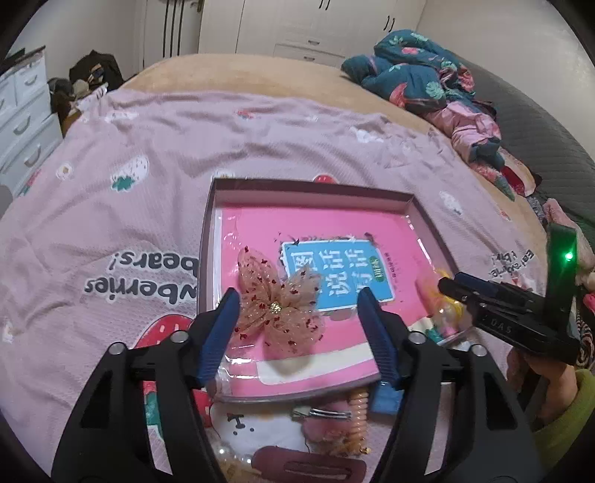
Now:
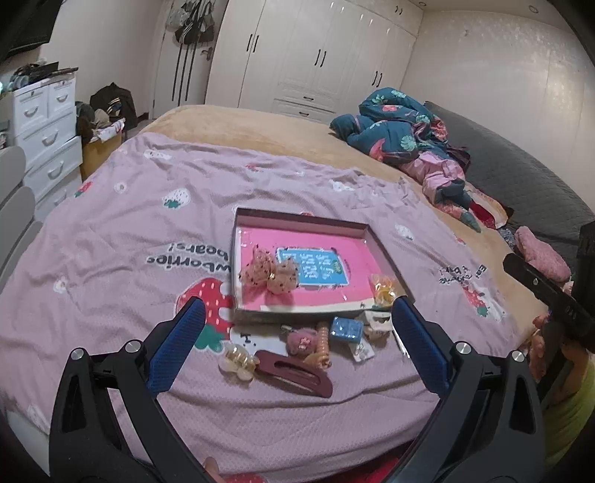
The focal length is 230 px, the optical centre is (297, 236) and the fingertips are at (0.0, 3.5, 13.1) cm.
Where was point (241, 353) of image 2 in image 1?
[231, 462]
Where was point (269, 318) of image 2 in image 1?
[273, 397]
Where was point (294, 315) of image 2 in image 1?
[314, 389]
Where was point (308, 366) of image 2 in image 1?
[336, 460]
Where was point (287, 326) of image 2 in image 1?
[304, 407]
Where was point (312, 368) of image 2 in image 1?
[341, 461]
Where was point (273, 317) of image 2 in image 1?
[279, 396]
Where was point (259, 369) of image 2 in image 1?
[261, 476]
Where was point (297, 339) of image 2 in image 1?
[320, 430]
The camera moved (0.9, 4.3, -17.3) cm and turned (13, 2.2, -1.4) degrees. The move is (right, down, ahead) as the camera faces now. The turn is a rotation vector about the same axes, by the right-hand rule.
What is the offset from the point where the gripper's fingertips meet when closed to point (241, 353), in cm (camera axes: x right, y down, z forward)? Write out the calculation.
Same point in image 1: (231, 462)
Lens distortion: too large to triangulate
Depth by eye ≈ 22.7 cm
Right of the camera ≈ -6.2 cm
Down from the camera ≈ 13.1 cm
Offset = (right, down, depth) - fingertips = (-6.2, 13.1, 22.7) - (0.0, 3.5, 13.1) = (-6.2, 9.6, 9.6) cm
Would the fingertips close on that exact spot? no
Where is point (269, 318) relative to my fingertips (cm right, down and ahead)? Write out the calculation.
Same point in image 1: (273, 397)
Lens distortion: too large to triangulate
Depth by eye ≈ 28.0 cm
Right of the camera ≈ -3.6 cm
Down from the camera ≈ 10.5 cm
Offset = (right, down, depth) - fingertips = (-3.6, 10.5, 28.0) - (0.0, 3.5, 13.1) = (-3.6, 7.0, 14.9) cm
Would the fingertips close on that exact spot? no
